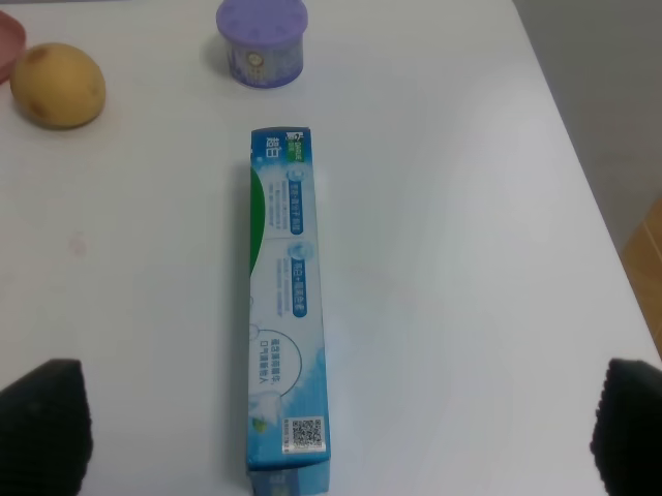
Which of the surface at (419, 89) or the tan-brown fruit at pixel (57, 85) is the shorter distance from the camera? The tan-brown fruit at pixel (57, 85).
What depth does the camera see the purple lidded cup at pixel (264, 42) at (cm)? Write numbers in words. Forty-nine centimetres.
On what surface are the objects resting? A white tabletop
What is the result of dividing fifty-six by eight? Seven
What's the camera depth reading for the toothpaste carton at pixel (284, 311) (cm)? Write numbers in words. Thirty-four centimetres.
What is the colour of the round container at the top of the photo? Purple
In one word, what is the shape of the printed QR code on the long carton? Square
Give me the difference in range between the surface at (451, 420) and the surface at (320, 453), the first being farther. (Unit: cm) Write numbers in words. Six centimetres.
